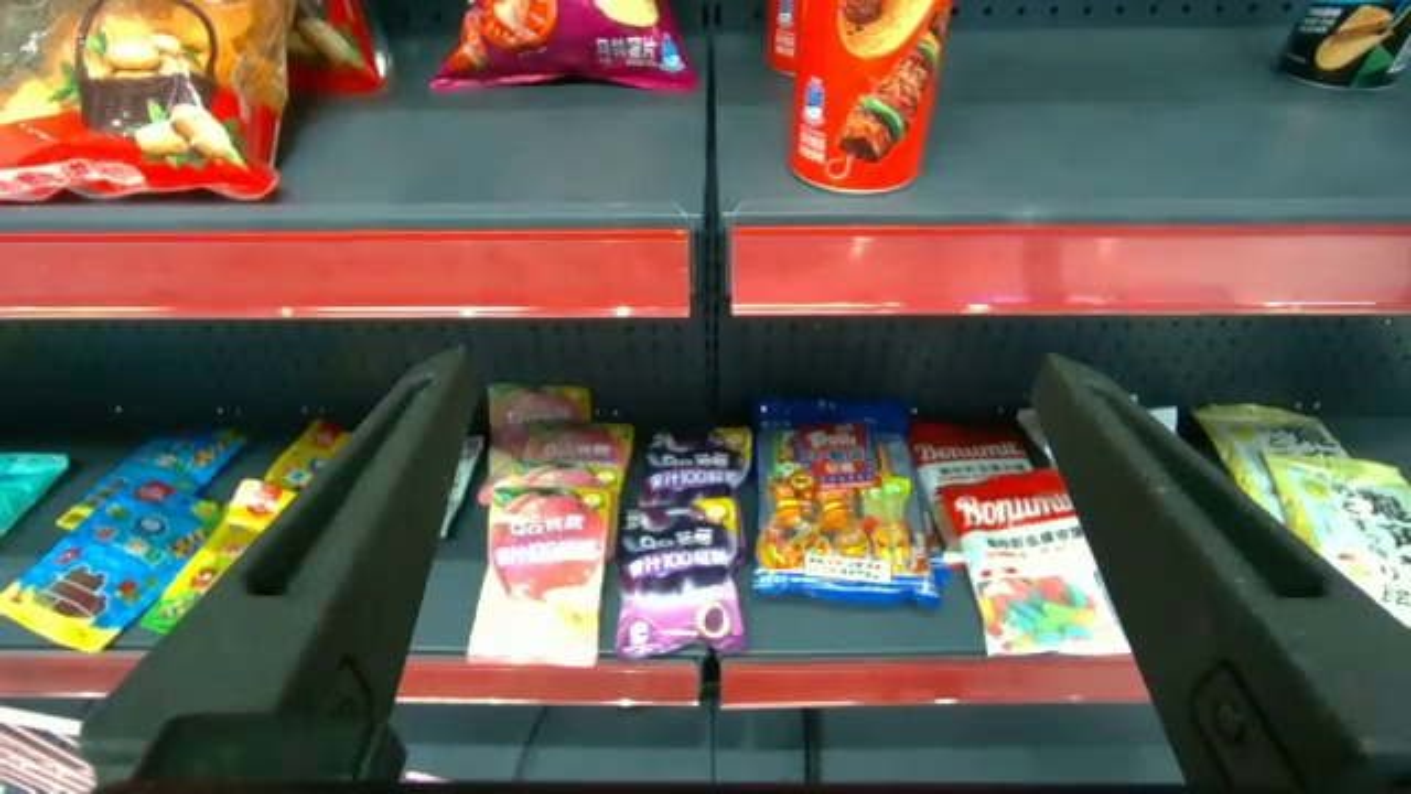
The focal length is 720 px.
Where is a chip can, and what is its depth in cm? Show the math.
Location: (869, 43)
Edges: (797, 83), (932, 101)
Size in the image = sqrt((932 - 797)^2 + (101 - 83)^2) = 136 px
Physical size ≈ 6.1 cm
Depth = focal length * physical size / size in the image = 720 * 6.1 / 136 = 32.3 cm
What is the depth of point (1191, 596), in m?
0.09
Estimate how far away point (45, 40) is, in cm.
35.9
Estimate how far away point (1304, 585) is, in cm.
7.9
